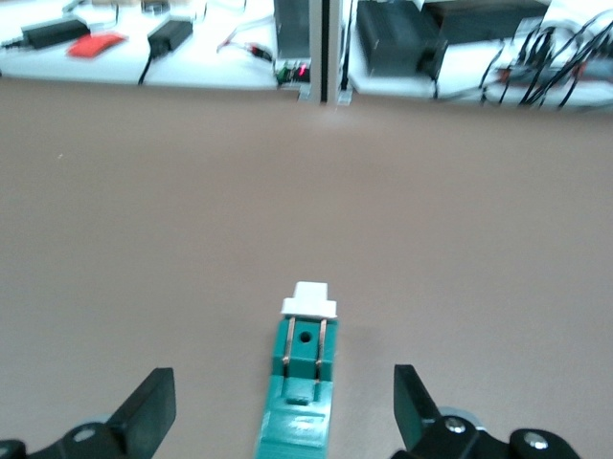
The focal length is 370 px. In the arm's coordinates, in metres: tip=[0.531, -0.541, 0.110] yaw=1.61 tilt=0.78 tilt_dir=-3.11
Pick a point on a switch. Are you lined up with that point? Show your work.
Switch: at (302, 383)
Spot straight below the gripper: (293, 418)
Offset right in the image ≈ 0.005 m
Offset up in the image ≈ 0.022 m
Image right, in the arm's axes = (cos(yaw), sin(yaw)) = (cos(1.61), sin(1.61)) = (-0.039, 0.999)
Image up, in the arm's axes = (-sin(yaw), cos(yaw)) = (-0.999, -0.039)
Move = offset right × image right + offset up × image up = 0.005 × (-0.039, 0.999) + 0.022 × (-0.999, -0.039) = (-0.022, 0.004) m
Goal = tip + move = (0.531, -0.541) + (-0.022, 0.004) = (0.509, -0.537) m
Length of the move = √((-0.022)² + 0.004²) = 0.022 m
Lined up (within 0.02 m)? 0.022 ≥ 0.02, so no
